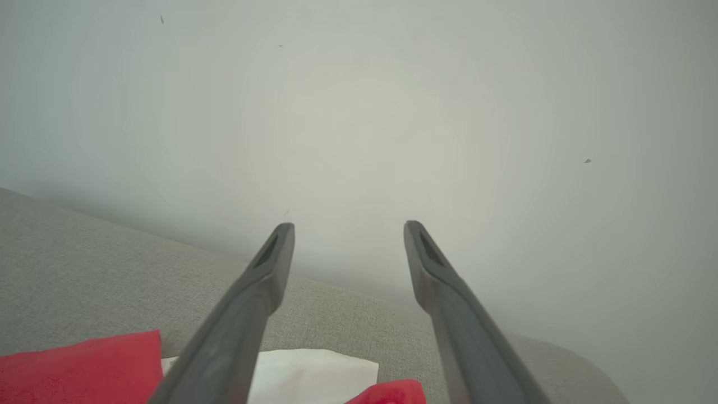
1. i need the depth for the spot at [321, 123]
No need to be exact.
~15 inches
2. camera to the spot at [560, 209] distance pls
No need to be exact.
~15 inches
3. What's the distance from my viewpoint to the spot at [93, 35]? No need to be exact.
~15 inches
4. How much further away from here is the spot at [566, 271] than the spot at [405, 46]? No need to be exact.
~4 inches
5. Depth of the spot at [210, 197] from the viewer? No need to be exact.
~19 inches
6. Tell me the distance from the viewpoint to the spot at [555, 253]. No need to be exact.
~16 inches
